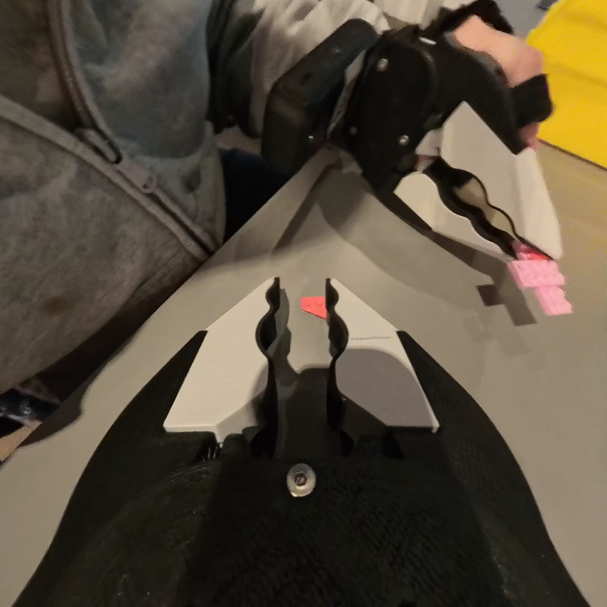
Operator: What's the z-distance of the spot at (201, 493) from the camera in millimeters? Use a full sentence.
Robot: Along the camera's viewing axis, the spot at (201, 493) is 48 millimeters out.
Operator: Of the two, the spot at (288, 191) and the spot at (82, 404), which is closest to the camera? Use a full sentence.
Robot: Comparing the spot at (288, 191) and the spot at (82, 404), the smaller distance from the camera belongs to the spot at (82, 404).
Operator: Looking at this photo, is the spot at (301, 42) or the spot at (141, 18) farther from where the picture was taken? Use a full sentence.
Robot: Ranking the spot at (301, 42) and the spot at (141, 18) by depth, the farther comes out as the spot at (301, 42).
